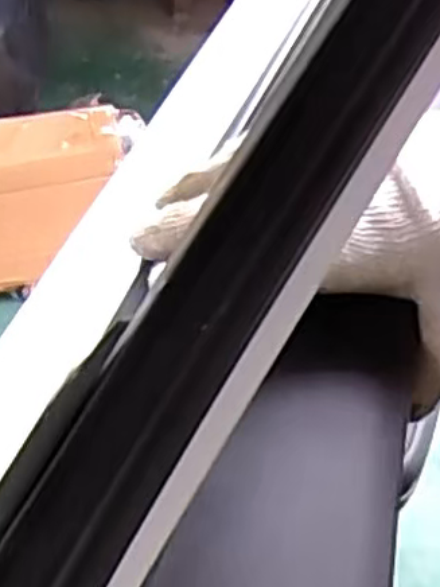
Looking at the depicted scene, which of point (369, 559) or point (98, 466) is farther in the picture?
point (369, 559)

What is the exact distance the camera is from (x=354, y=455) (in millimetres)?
353

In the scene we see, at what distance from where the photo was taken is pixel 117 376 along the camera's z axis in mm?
198

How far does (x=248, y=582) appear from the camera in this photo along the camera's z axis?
0.325 metres

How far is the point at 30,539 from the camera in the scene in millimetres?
200

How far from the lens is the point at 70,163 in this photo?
4.996 feet

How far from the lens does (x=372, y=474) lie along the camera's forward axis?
1.145ft

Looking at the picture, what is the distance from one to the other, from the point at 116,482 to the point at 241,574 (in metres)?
0.135

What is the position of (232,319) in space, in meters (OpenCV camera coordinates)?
(0.002, 0.006, 0.202)

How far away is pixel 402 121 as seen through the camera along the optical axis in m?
0.216

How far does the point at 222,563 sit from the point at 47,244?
1258 mm

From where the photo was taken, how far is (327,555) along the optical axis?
0.334 metres

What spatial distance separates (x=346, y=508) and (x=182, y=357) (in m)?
0.164

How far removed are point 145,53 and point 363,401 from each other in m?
1.667

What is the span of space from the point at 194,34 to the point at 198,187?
1707mm

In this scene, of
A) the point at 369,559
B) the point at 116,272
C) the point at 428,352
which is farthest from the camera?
the point at 116,272

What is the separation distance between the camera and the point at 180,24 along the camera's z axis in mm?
1978

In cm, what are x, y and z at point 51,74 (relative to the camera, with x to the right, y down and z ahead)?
(-36.1, -46.8, 180.0)

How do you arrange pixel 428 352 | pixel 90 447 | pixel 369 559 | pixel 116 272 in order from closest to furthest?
pixel 90 447
pixel 369 559
pixel 428 352
pixel 116 272

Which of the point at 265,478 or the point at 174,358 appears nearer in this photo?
the point at 174,358

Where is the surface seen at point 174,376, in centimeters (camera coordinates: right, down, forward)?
(-1.1, 1.9, 20.3)

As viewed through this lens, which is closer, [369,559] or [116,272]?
[369,559]
